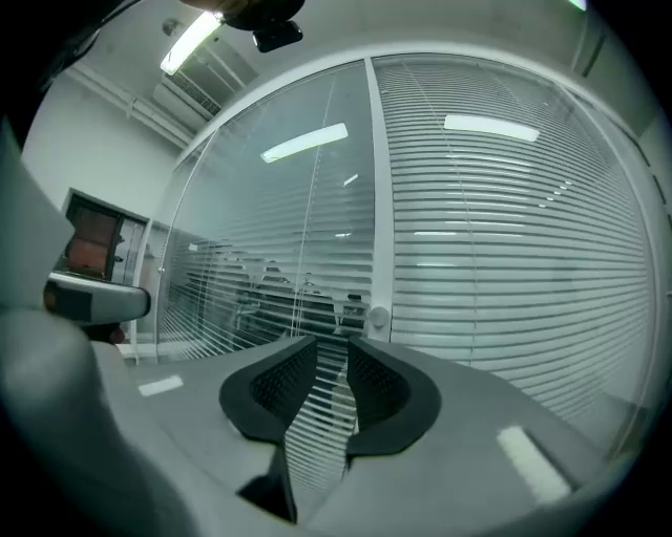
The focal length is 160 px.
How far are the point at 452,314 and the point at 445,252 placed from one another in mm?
105

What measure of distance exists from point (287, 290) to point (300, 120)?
616mm

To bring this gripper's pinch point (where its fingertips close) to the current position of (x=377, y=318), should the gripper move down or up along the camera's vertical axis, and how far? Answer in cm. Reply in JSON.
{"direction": "down", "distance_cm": 3.0}

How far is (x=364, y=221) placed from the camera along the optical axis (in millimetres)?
303

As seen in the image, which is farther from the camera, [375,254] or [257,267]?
[257,267]

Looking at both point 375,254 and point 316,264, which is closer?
point 375,254

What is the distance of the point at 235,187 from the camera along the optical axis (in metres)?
0.501

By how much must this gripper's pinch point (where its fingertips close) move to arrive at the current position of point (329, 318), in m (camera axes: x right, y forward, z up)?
(-0.006, 0.185, -0.048)

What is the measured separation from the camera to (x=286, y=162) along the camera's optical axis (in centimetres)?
43.0

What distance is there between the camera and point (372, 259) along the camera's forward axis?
28.3cm

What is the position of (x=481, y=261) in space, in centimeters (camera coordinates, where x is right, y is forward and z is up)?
(24.8, 21.6, 0.6)

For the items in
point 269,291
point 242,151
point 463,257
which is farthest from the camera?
point 242,151

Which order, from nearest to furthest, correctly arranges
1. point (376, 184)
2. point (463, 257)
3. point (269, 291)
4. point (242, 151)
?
point (463, 257) < point (376, 184) < point (269, 291) < point (242, 151)

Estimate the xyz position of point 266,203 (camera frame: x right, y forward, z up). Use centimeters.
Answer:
(-20.1, 41.8, 17.6)

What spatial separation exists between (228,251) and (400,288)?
0.487 meters

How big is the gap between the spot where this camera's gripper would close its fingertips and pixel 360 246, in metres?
0.216

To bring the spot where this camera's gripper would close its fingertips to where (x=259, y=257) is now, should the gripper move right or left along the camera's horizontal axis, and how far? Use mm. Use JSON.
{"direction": "left", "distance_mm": 189}

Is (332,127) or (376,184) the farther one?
(332,127)

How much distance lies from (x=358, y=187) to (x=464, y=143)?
28.3 centimetres

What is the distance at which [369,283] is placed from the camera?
0.907ft

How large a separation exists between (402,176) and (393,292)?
23.9 centimetres

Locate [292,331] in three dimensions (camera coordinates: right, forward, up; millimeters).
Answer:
(-92, 313, -141)

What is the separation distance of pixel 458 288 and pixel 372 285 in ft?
0.484

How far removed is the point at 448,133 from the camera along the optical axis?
0.881 ft

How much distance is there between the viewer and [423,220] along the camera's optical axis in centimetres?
26.6

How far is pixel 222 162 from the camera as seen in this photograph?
24.35 inches

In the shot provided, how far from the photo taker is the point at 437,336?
22.2 cm
